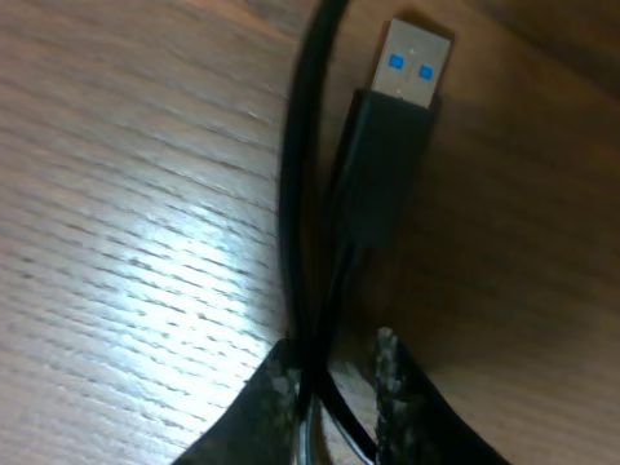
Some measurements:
Grasp planning: width of the silver USB plug? Reply in plain English. Edge to edge, the silver USB plug spans 1.2 centimeters.
